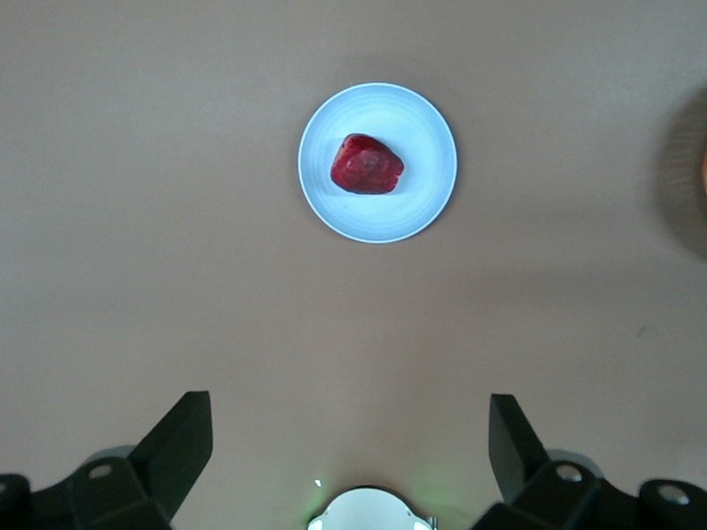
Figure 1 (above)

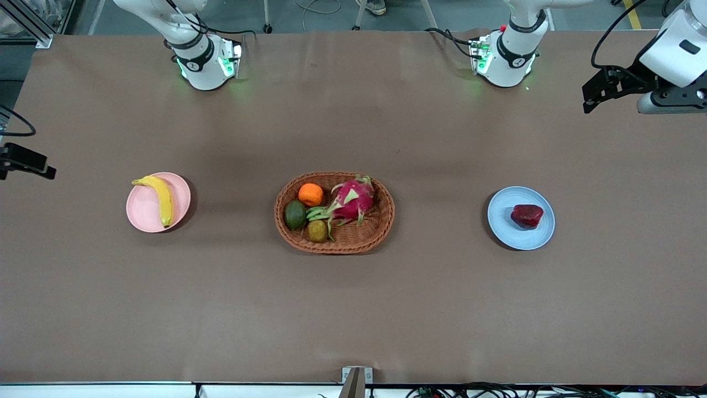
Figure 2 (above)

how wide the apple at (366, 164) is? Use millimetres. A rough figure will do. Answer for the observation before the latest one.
80 mm
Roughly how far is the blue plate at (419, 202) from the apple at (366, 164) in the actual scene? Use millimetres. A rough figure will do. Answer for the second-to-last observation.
98 mm
